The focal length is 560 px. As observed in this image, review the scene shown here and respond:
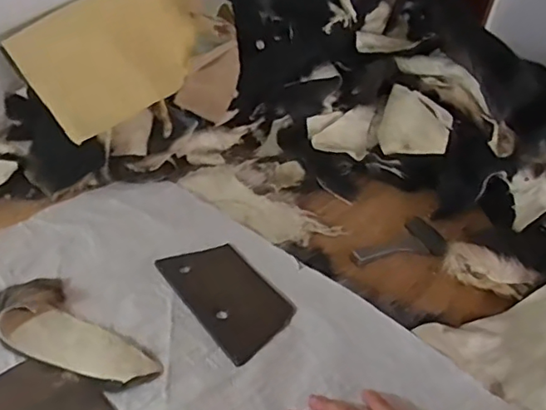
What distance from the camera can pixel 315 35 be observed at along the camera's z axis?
86.3cm

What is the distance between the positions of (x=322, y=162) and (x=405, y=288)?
23.8 cm

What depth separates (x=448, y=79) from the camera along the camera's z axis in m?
0.833

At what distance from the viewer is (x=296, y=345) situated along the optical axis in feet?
2.003

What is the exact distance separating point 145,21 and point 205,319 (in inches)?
16.77

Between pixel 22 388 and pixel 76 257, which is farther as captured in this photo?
pixel 76 257

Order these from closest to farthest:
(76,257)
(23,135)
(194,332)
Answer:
1. (194,332)
2. (76,257)
3. (23,135)

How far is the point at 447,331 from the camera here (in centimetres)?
61.5

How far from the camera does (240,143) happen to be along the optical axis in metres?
0.870

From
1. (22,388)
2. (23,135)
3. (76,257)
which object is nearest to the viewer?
(22,388)

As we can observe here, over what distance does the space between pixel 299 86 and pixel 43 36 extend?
14.61 inches

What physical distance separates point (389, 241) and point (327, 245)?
8.6cm

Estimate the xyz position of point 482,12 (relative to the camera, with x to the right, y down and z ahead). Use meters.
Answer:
(0.835, -0.764, 2.155)

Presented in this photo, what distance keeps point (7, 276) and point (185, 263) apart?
0.194 m

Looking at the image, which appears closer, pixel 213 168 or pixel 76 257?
pixel 76 257

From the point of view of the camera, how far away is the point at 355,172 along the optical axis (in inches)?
33.39

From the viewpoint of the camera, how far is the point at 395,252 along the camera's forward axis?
73.5cm

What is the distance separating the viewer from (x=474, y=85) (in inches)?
32.18

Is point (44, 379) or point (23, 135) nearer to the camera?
point (44, 379)

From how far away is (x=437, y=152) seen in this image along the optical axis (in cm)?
82.0

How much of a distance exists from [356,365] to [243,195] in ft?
0.981

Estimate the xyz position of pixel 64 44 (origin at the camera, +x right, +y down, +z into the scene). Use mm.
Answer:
(-259, -202, 729)

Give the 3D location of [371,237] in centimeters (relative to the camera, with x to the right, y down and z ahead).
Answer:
(13.8, 4.5, 75.5)
